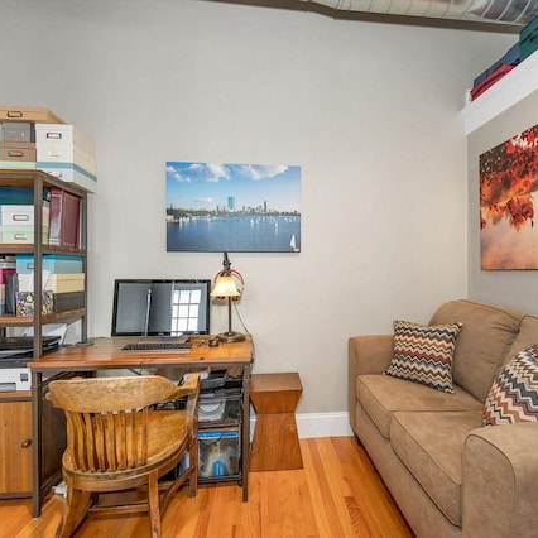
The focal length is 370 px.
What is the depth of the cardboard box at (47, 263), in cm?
201.2
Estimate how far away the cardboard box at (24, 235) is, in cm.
193.8
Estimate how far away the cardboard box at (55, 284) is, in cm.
204.1
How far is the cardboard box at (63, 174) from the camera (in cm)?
210.0
